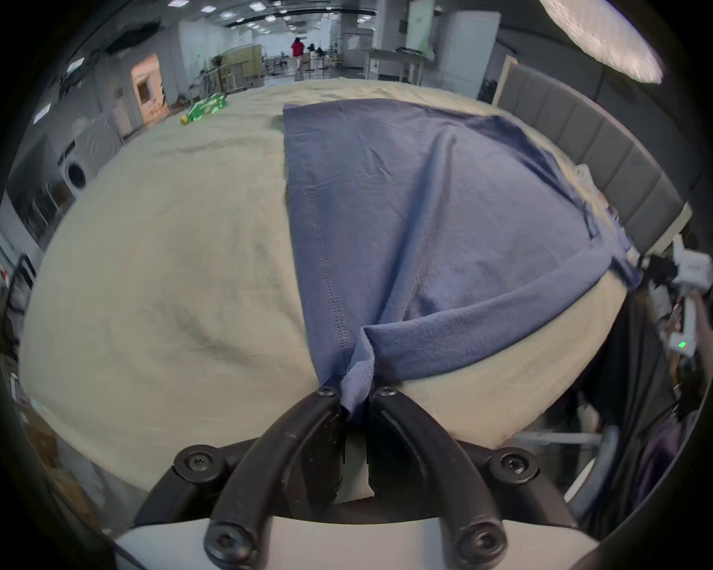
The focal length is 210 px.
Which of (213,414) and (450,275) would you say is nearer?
(213,414)

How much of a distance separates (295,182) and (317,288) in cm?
11.5

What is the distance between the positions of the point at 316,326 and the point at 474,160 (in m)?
0.312

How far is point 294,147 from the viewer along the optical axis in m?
0.212

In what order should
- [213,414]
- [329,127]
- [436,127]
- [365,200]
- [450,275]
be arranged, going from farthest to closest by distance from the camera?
1. [436,127]
2. [329,127]
3. [365,200]
4. [450,275]
5. [213,414]

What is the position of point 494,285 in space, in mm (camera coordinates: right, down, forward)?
(112, -1, 149)

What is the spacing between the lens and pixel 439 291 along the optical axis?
0.460 feet

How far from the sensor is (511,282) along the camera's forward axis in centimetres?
15.3

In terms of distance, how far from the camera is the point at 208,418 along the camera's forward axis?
0.309ft

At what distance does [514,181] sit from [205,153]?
0.461 metres

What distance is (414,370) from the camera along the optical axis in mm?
124

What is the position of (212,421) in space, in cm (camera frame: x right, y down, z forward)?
(-9.0, 8.5, 9.4)

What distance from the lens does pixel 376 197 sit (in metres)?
0.179

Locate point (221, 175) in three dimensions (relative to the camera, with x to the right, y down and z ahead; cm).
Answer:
(-15.1, -12.3, 18.4)

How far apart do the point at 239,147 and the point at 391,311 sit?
29.0 cm

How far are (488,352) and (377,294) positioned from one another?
0.096 m

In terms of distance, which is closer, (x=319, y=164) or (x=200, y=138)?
(x=319, y=164)

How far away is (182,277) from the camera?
0.124 metres

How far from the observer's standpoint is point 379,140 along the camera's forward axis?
0.739 feet

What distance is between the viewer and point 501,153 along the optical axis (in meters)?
0.282

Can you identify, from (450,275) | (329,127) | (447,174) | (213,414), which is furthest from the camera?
(329,127)

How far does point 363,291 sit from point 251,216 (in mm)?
111

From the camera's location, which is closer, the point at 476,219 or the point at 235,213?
the point at 235,213
